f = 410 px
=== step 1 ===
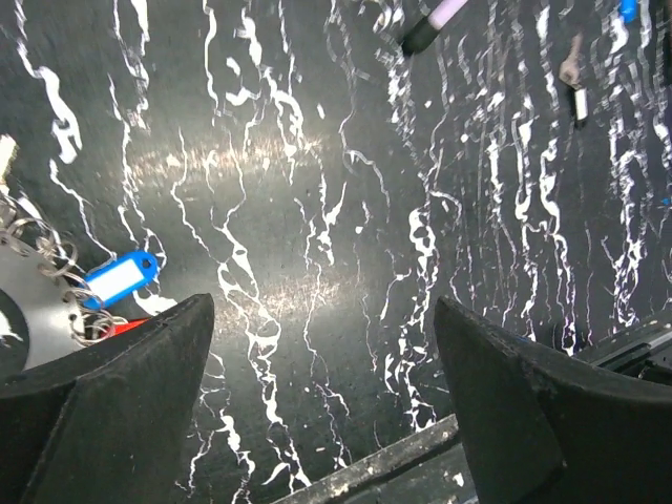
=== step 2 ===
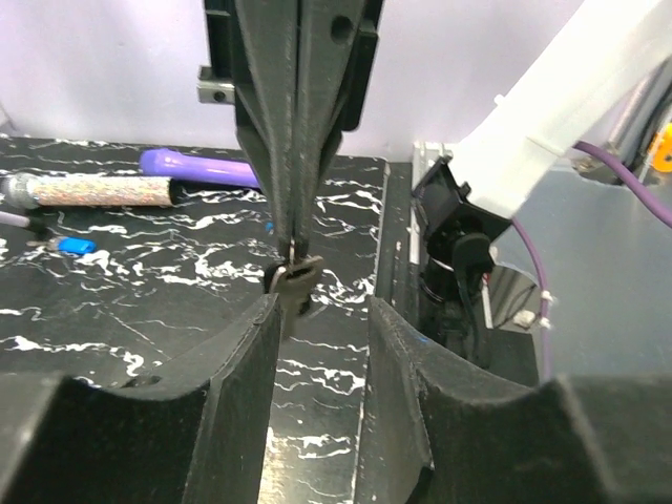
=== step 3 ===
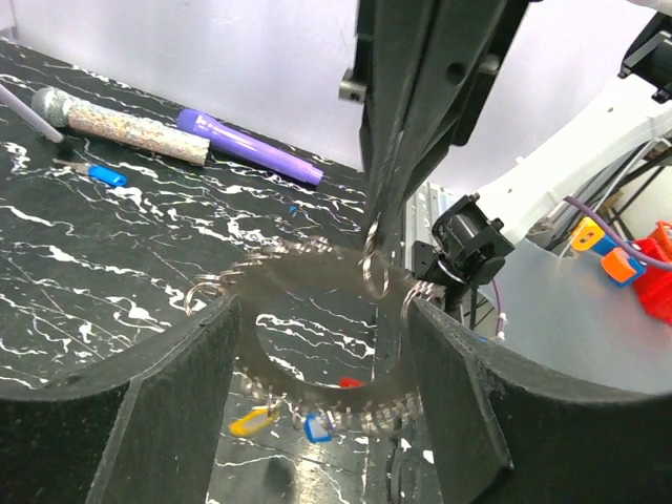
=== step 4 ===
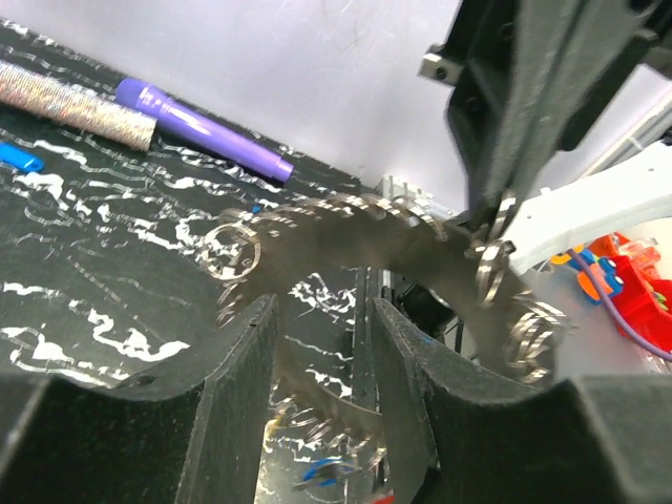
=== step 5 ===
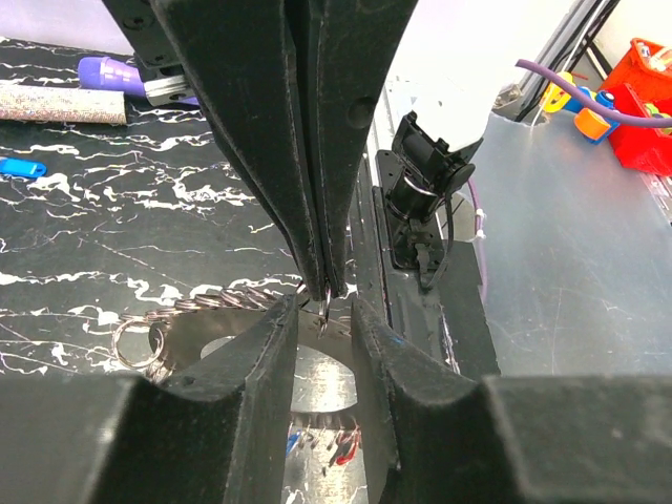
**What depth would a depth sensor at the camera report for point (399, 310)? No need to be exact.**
Roughly 0.47 m.

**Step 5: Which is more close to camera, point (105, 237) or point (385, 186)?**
Point (105, 237).

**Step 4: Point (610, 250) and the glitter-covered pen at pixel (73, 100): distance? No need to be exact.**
Roughly 2.52 m.

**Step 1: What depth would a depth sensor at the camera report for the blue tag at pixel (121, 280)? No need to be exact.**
Roughly 0.25 m.

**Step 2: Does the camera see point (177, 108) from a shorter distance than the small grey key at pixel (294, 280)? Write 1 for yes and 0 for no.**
0

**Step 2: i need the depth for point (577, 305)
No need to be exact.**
Roughly 0.45 m.

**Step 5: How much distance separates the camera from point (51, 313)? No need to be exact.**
Roughly 0.39 m.

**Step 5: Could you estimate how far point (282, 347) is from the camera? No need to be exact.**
Roughly 0.10 m.

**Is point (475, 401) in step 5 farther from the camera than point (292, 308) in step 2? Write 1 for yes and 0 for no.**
0

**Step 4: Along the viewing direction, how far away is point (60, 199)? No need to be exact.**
Roughly 0.40 m.

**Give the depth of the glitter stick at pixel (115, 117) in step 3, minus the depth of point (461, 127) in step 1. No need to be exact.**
0.19 m.

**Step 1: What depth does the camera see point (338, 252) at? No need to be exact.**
Roughly 0.33 m.

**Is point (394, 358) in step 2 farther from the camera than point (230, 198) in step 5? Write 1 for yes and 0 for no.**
0

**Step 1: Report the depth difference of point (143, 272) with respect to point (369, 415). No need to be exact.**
Roughly -0.09 m.

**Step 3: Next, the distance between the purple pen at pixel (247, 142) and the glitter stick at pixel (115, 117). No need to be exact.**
Roughly 0.18 m.

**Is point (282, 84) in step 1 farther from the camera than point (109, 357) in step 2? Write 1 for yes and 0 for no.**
0

